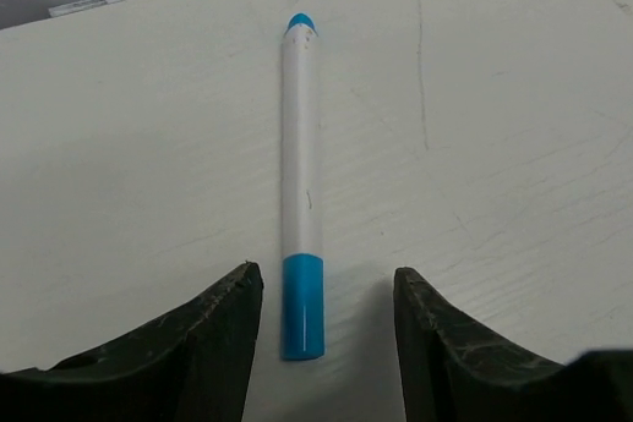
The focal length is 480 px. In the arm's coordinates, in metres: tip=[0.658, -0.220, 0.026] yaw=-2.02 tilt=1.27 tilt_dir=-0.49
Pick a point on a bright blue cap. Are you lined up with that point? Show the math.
Bright blue cap: pixel (301, 325)
Spot straight below the gripper: (325, 279)
Offset right in the image ~ -0.007 m
Offset up in the image ~ -0.015 m
Image right, in the arm's axes = (cos(yaw), sin(yaw)) = (cos(-2.02), sin(-2.02)) = (-0.434, -0.901)
Image up, in the arm's axes = (-sin(yaw), cos(yaw)) = (0.901, -0.434)
Move = offset right * image right + offset up * image up = -0.007 * (-0.434, -0.901) + (-0.015) * (0.901, -0.434) = (-0.010, 0.013) m
Target = tip + move = (0.658, -0.220) + (-0.010, 0.013) = (0.648, -0.207) m
Distance to move = sqrt((-0.010)**2 + 0.013**2) = 0.016 m
Lined up (within 0.02 m)? 0.016 < 0.02, so yes
